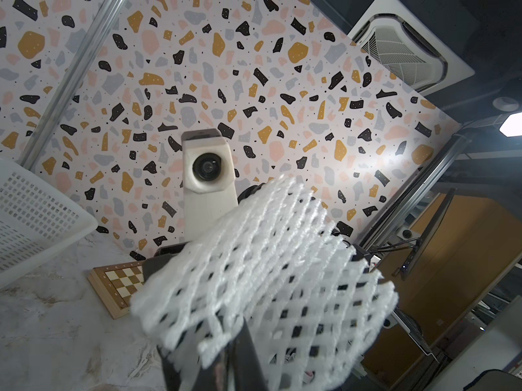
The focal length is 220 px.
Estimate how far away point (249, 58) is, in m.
0.686
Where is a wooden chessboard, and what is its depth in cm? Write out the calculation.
Location: (116, 281)
Edges: (114, 264), (122, 315)
Span in the image = √((122 - 114)² + (315 - 264)²) = 52 px
Actual span ≈ 12.5 cm
Distance = focal length · actual span / span in the image = 220 · 12.5 / 52 = 52.9 cm
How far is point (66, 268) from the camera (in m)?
0.495
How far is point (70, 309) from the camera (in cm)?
43.0
